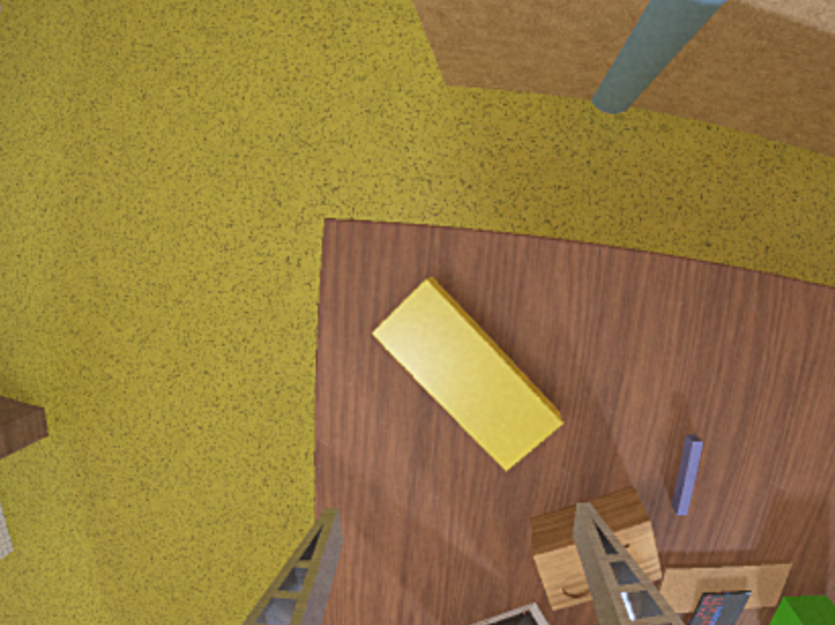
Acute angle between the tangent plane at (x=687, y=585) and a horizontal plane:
0°
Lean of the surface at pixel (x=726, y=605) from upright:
82°
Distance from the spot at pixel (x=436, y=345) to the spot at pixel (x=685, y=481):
20.9 cm
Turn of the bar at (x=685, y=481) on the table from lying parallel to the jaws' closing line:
86°
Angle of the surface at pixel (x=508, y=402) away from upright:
90°
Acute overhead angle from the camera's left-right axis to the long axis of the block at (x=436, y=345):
45°
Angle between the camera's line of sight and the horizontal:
78°
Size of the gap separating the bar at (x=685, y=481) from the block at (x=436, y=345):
10.0 cm
